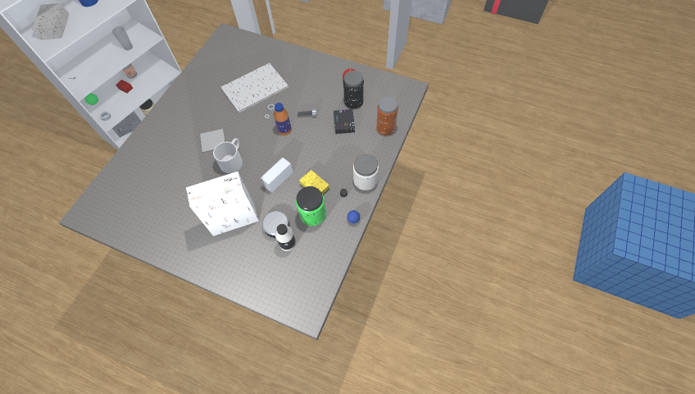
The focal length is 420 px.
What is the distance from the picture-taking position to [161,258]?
51.54 inches

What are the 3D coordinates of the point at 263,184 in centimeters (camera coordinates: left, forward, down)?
(28.4, 140.4, -4.3)

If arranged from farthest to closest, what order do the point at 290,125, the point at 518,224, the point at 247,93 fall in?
the point at 518,224, the point at 247,93, the point at 290,125

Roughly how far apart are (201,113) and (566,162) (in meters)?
2.085

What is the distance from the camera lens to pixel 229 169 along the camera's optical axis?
1.430 meters

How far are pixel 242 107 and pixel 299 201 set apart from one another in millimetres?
539

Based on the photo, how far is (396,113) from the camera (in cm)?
141.7

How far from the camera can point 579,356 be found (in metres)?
1.983

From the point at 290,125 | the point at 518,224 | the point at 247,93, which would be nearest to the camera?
the point at 290,125

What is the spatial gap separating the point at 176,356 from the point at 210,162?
1.112 m

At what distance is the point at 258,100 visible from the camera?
159.2 centimetres

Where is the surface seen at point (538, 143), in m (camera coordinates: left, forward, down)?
(-1.176, 2.564, -0.331)

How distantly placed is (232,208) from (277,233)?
15.5cm

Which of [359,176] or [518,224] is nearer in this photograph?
[359,176]

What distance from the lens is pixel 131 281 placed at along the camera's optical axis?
2214 mm

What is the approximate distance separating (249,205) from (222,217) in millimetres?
92

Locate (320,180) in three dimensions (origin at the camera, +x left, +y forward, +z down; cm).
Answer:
(8.9, 139.2, -5.6)

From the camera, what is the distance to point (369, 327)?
81.55 inches

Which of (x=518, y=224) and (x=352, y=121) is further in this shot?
(x=518, y=224)

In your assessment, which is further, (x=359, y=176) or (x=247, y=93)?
(x=247, y=93)

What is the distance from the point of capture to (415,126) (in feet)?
8.684

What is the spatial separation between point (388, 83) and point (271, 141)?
512mm

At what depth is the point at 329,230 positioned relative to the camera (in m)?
1.340
